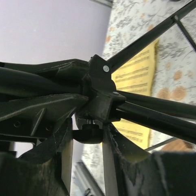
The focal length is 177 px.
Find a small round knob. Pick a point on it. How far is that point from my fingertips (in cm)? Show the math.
Where the fingertips would meet: at (88, 121), depth ~ 14.9 cm
Small round knob: at (89, 136), depth ~ 13.8 cm
Forward = object depth - fingertip depth = 13.8 - 14.9 = -1.1 cm
Right of the fingertips ~ 0.1 cm
Down from the fingertips ~ 1.0 cm
Straight-line distance = sqrt(forward**2 + right**2 + down**2) = sqrt((-1.1)**2 + 0.1**2 + 1.0**2) = 1.5 cm
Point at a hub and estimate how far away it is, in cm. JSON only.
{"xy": [100, 87], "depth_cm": 14.8}
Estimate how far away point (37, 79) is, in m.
0.138
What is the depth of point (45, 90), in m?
0.140
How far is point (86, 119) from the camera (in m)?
0.147
